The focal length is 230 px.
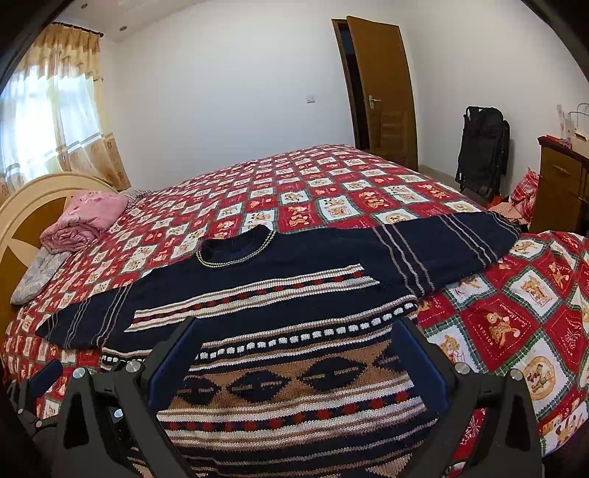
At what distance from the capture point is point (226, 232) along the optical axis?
0.517 m

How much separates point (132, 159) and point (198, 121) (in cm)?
78.6

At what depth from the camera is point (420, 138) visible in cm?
230.7

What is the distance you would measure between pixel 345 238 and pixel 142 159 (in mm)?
2320

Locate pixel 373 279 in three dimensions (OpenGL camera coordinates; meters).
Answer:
(0.102, -0.035, -0.288)

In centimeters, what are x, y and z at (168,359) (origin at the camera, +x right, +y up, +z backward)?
(-5.3, -4.4, -7.4)

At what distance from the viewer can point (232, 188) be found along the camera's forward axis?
873 mm

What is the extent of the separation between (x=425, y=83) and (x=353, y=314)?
288.2cm

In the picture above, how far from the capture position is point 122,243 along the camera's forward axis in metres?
0.646

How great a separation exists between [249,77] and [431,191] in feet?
7.010

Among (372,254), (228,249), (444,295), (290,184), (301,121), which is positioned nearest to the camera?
(444,295)

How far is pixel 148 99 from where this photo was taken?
4.849 ft

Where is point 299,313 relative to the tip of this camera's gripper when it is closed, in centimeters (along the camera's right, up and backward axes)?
(0.2, -3.7, -14.3)

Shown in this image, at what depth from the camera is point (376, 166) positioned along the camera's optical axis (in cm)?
78.2

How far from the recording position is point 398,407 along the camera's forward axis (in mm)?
163

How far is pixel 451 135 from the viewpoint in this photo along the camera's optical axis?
176.2cm

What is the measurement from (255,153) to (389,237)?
2.098m

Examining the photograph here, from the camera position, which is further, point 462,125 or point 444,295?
point 462,125

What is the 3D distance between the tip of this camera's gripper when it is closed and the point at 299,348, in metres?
0.126

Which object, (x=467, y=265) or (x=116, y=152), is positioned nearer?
(x=467, y=265)

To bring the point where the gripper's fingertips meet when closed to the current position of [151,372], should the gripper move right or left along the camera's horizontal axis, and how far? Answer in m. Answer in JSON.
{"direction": "left", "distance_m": 0.056}

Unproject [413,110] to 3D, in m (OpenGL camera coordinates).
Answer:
(1.397, 1.705, -2.036)

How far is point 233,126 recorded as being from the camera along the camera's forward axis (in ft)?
6.307

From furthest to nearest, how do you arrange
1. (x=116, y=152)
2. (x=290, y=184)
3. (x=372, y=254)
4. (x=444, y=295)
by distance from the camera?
(x=116, y=152) > (x=290, y=184) > (x=372, y=254) > (x=444, y=295)

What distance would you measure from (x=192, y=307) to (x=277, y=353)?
15.6cm

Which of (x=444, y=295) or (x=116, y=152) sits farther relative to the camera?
(x=116, y=152)

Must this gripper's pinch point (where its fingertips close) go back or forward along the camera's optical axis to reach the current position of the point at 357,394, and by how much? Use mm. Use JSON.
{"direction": "forward", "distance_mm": 55}
